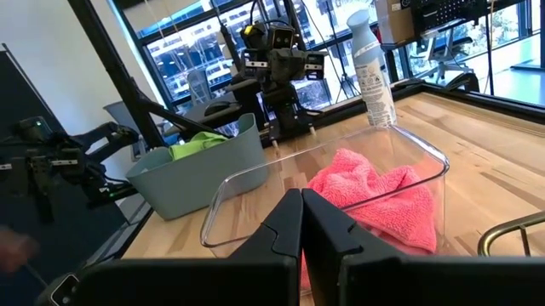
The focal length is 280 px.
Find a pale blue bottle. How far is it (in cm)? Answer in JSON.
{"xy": [368, 54], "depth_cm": 54.2}
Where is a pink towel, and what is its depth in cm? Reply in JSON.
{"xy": [396, 217], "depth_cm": 26.3}
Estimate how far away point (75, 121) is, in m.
2.811
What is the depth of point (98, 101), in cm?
314.2
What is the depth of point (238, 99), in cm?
119.4
